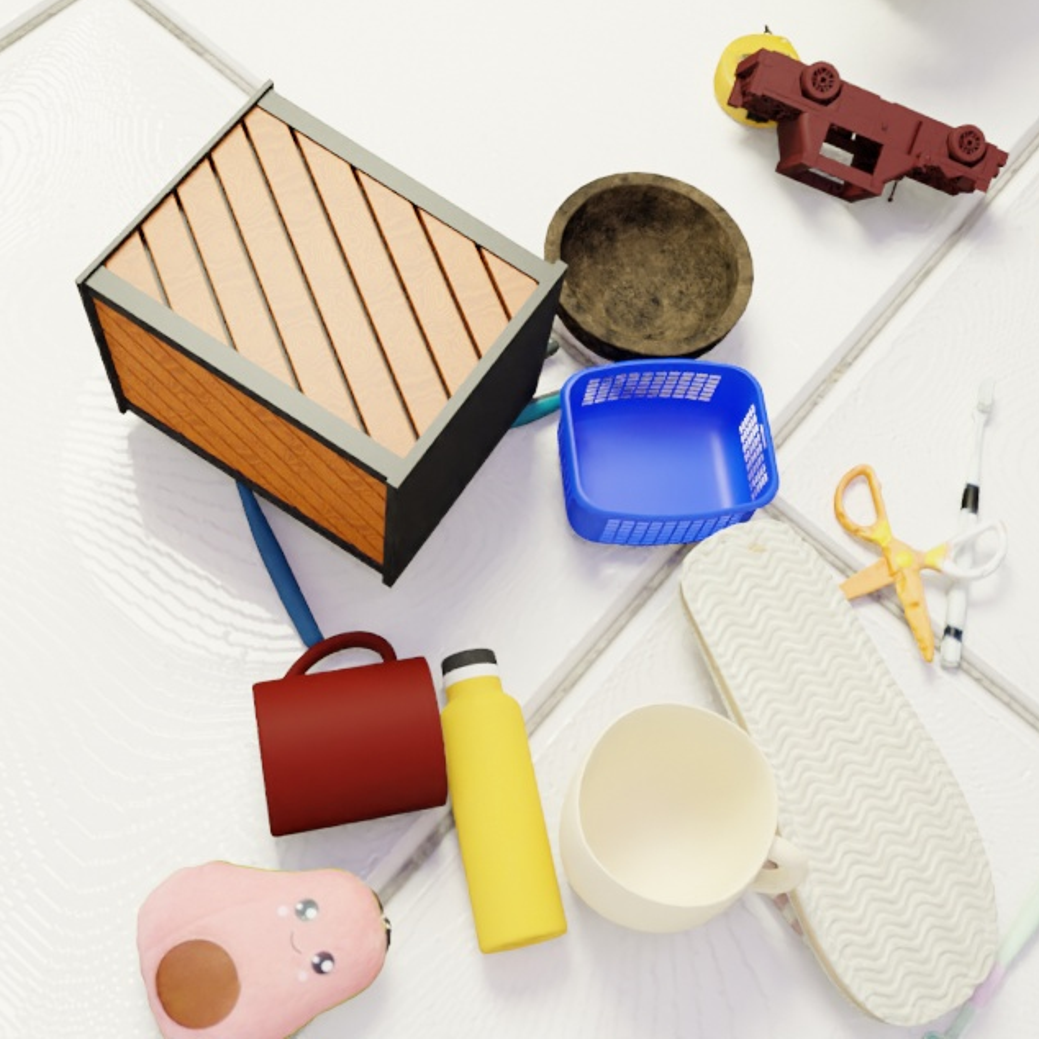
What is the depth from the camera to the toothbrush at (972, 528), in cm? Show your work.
Edge pixels: (992, 383), (943, 668)
Actual size parallel to the image plane: about 16.9 cm
Size in pixels = sqrt((992 - 943)^2 + (668 - 383)^2) = 289 px
Focal length: about 1500 px
Distance = focal length * actual size / size in pixels = 1500 * 16.9 / 289 = 87.7 cm
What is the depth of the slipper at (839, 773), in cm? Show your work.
Edge pixels: (759, 519), (931, 1021)
Actual size parallel to the image plane: about 27.5 cm
Size in pixels = sqrt((931 - 759)^2 + (1021 - 519)^2) = 531 px
Distance = focal length * actual size / size in pixels = 1500 * 27.5 / 531 = 77.7 cm
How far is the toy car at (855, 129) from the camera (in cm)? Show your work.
Edge pixels: (732, 79), (987, 188)
Actual size parallel to the image plane: about 17.2 cm
Size in pixels = sqrt((987 - 732)^2 + (188 - 79)^2) = 277 px
Distance = focal length * actual size / size in pixels = 1500 * 17.2 / 277 = 93.1 cm
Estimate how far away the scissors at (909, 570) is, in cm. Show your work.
Edge pixels: (844, 473), (991, 574)
Actual size parallel to the image plane: about 10.1 cm
Size in pixels = sqrt((991 - 844)^2 + (574 - 473)^2) = 178 px
Distance = focal length * actual size / size in pixels = 1500 * 10.1 / 178 = 85.1 cm
